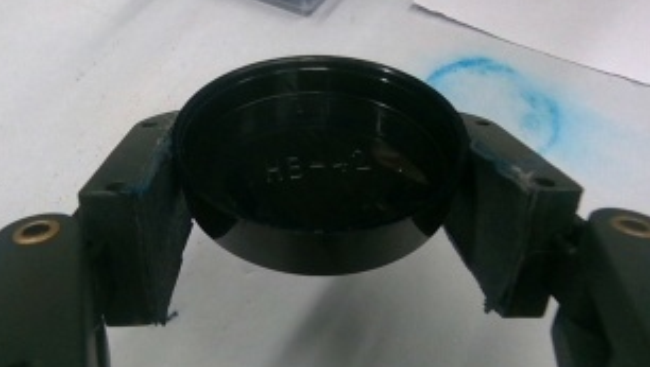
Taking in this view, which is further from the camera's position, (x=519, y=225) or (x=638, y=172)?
(x=638, y=172)

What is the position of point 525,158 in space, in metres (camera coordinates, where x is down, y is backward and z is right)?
(-0.005, -0.089, 0.037)

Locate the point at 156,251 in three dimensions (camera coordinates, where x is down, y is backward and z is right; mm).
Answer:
(12, -80, -30)

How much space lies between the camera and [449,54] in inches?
7.08

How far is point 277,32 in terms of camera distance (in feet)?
0.644

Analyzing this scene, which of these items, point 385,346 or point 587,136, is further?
point 587,136

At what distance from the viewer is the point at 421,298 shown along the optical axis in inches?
5.31

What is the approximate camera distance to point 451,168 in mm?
95

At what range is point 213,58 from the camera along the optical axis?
0.632 feet

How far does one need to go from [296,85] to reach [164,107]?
89 mm

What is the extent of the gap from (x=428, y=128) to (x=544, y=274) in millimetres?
39

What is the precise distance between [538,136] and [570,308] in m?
0.093

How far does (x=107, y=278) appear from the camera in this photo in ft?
0.247

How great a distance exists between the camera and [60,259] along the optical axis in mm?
64

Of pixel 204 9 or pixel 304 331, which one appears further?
pixel 204 9

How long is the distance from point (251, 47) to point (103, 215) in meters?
0.136

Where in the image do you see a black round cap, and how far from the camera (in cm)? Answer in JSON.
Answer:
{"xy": [321, 162], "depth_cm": 10.6}

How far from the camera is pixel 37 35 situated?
0.215m
